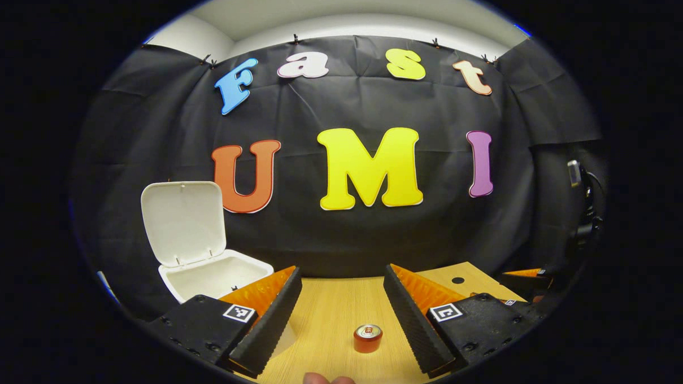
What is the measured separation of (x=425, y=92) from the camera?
568 millimetres

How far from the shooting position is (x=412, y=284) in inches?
3.98

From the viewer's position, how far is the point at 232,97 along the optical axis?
58.0 cm

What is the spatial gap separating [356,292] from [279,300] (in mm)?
535

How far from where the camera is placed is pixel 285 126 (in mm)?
575

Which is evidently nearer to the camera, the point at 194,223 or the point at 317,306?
the point at 194,223

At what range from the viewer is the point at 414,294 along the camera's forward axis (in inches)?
3.46

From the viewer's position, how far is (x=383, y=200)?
0.54 metres

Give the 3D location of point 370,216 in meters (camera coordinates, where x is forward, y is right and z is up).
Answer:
(0.545, 0.088, -0.084)

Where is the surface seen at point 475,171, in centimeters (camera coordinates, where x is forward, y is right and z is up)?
(51.9, 48.4, 8.4)

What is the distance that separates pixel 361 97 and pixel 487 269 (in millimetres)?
983

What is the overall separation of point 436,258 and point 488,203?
324mm

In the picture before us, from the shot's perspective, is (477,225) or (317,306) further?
(477,225)

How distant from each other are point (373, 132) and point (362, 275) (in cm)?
56.7

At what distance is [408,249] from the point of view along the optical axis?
56.6cm

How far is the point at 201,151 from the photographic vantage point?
568 millimetres

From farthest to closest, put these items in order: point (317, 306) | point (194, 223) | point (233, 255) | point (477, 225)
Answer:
point (477, 225) > point (317, 306) > point (233, 255) > point (194, 223)

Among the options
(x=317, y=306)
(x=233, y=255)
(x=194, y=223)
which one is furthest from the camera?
(x=317, y=306)

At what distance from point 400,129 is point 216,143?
70.2cm

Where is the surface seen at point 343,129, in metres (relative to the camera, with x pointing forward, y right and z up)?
(0.551, 0.004, 0.231)

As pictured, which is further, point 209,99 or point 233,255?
point 209,99

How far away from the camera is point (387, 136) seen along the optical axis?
0.55m

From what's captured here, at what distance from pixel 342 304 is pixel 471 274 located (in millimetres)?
497
